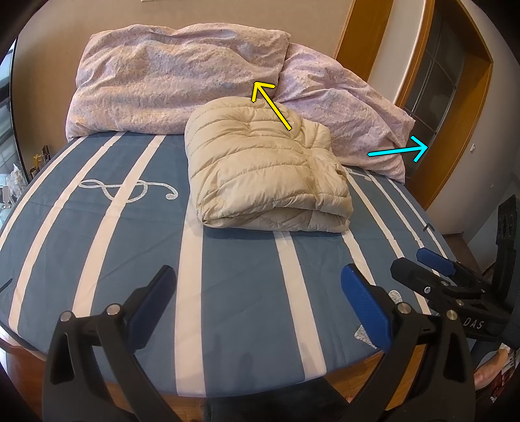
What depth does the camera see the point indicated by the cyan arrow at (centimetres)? 120.5 cm
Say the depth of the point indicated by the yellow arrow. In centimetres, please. 45.5 cm
